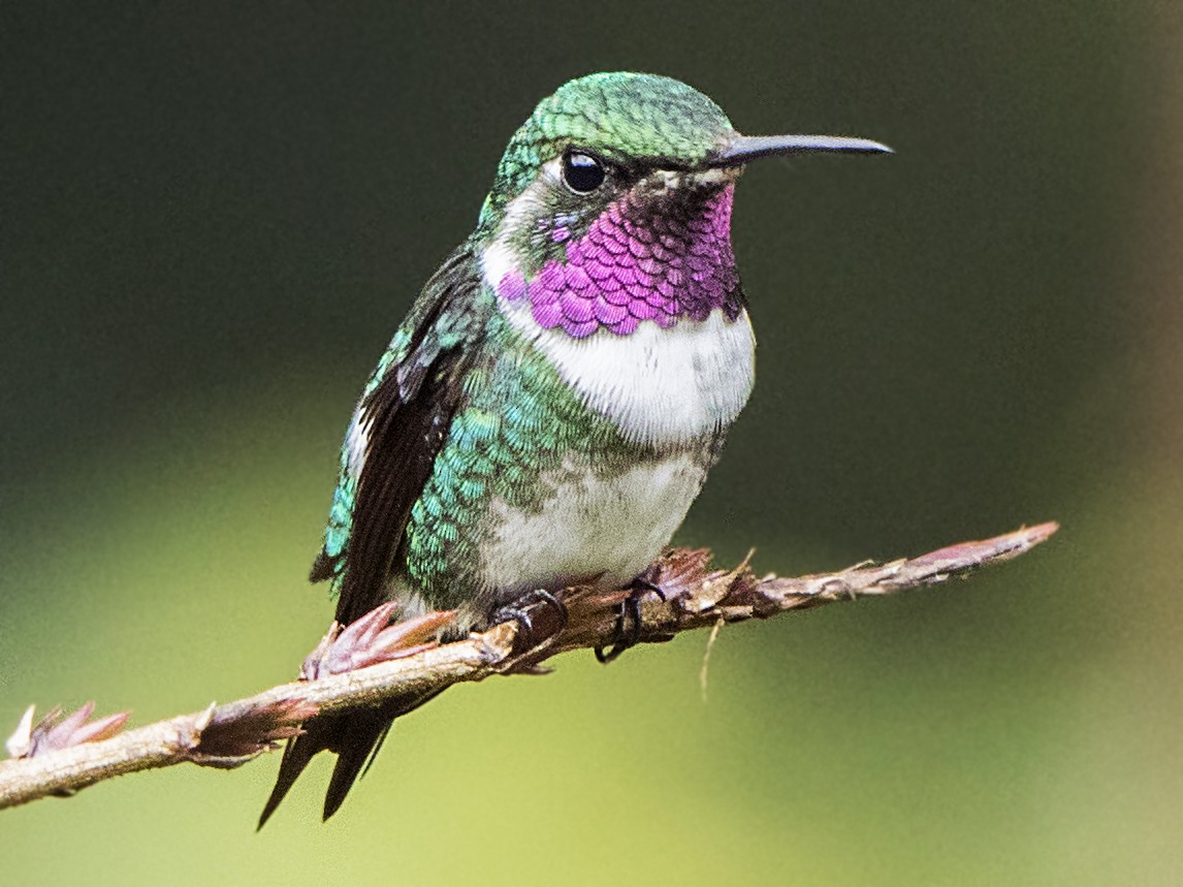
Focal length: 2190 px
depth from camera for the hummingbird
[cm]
17.8 cm

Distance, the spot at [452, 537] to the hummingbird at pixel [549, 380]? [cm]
1.6 cm

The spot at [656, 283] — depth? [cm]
17.0 cm

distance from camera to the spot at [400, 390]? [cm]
18.3 cm

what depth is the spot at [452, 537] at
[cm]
18.3 cm

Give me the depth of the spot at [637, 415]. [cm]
17.6 cm

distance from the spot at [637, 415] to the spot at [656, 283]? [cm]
1.2 cm

